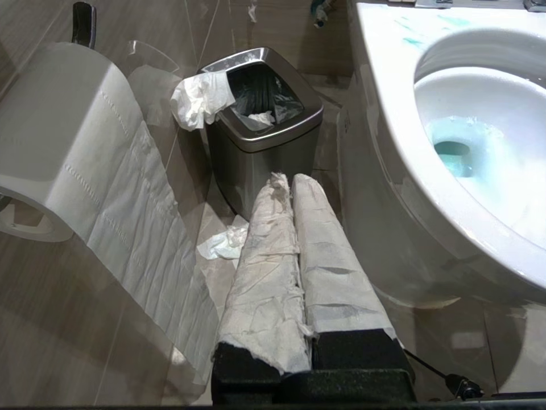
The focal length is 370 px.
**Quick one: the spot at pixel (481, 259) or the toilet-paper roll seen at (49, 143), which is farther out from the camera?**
spot at pixel (481, 259)

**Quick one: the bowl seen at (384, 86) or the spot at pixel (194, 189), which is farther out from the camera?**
spot at pixel (194, 189)

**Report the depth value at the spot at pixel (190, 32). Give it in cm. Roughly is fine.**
66

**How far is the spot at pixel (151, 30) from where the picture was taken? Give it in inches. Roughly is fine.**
19

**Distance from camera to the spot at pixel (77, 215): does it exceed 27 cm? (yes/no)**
no

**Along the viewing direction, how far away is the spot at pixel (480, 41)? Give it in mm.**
582

